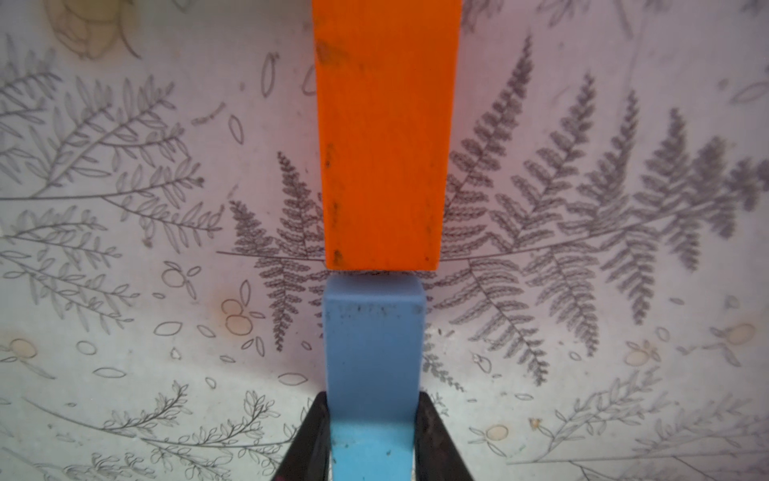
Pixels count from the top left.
**Question:** Please report the distance between the fingertips and the light-blue painted wooden bar seen at (375, 342).
A. 3.4 cm
B. 0.9 cm
C. 0.5 cm
D. 1.7 cm
**Answer:** A

**Question:** What is the up/down distance the TCP must travel in the tool frame to align with the orange painted wooden bar seen at (383, 146)?
A. down by 8.1 cm
B. up by 8.1 cm
**Answer:** B

